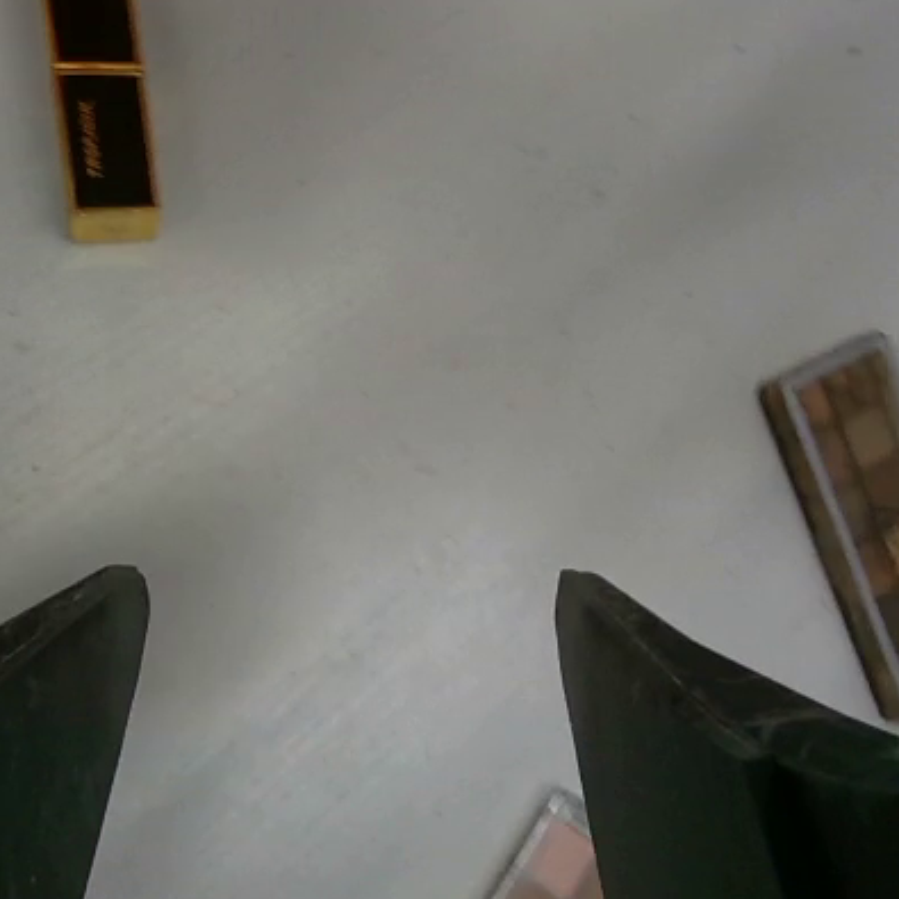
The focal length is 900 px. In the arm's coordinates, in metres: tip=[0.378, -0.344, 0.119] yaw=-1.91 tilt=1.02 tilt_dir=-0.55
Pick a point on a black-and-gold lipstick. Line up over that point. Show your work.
Black-and-gold lipstick: pixel (96, 94)
Going straight down, the gripper lands at: (242, 585)
Gap right in the picture ~ -0.044 m
Gap up in the picture ~ 0.120 m
Picture right, in the arm's axes = (cos(yaw), sin(yaw)) = (cos(-1.91), sin(-1.91)) = (-0.333, -0.943)
Picture up, in the arm's axes = (-sin(yaw), cos(yaw)) = (0.943, -0.333)
Move = gap right * picture right + gap up * picture up = -0.044 * (-0.333, -0.943) + 0.120 * (0.943, -0.333) = (0.128, 0.002) m
Goal = tip + move = (0.378, -0.344) + (0.128, 0.002) = (0.506, -0.342) m
Distance to move = sqrt(0.128**2 + 0.002**2) = 0.128 m
Lined up before the move (within 0.02 m)? 0.128 >= 0.02, so no
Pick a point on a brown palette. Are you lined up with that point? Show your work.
Brown palette: pixel (879, 526)
Going straight down, the gripper lands at: (242, 585)
Gap right in the picture ~ 0.220 m
Gap up in the picture ~ 0.022 m
Picture right, in the arm's axes = (cos(yaw), sin(yaw)) = (cos(-1.91), sin(-1.91)) = (-0.333, -0.943)
Picture up, in the arm's axes = (-sin(yaw), cos(yaw)) = (0.943, -0.333)
Move = gap right * picture right + gap up * picture up = 0.220 * (-0.333, -0.943) + 0.022 * (0.943, -0.333) = (-0.053, -0.215) m
Goal = tip + move = (0.378, -0.344) + (-0.053, -0.215) = (0.325, -0.559) m
Distance to move = sqrt((-0.053)**2 + (-0.215)**2) = 0.221 m
Lined up (within 0.02 m)? 0.221 >= 0.02, so no
